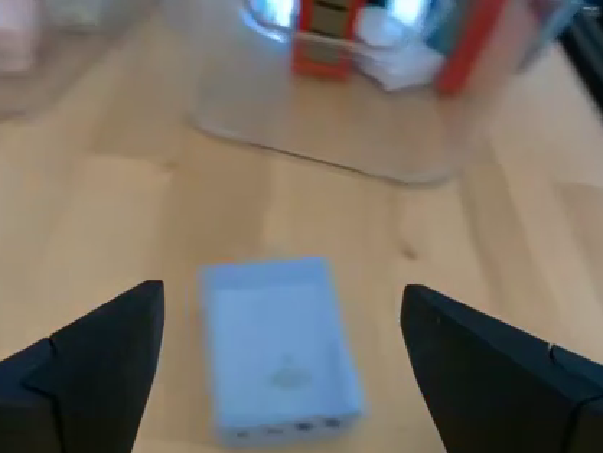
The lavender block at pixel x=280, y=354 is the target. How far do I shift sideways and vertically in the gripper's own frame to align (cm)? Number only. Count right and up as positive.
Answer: (0.3, -3.5)
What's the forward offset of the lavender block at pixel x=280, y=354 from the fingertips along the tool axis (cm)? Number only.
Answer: 2.9
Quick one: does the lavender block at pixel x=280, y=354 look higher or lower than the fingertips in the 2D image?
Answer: lower
